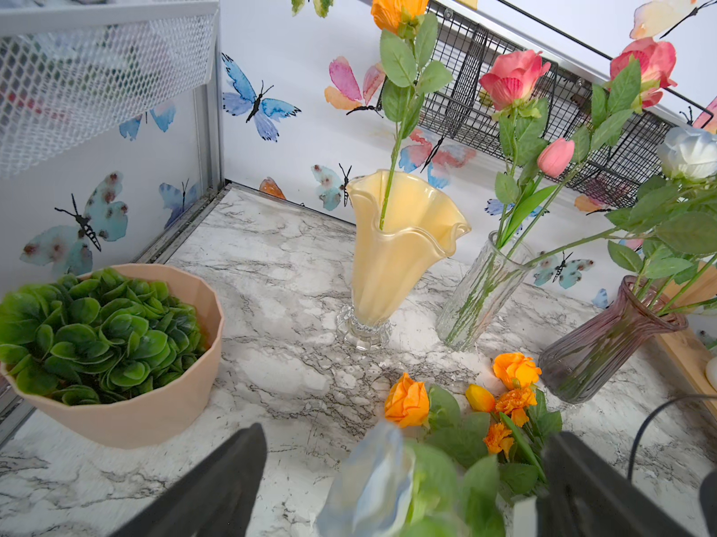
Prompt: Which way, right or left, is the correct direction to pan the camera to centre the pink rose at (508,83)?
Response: Right.

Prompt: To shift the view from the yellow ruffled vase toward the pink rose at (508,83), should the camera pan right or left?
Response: Right.

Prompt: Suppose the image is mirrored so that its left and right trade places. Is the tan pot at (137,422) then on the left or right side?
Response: Right.

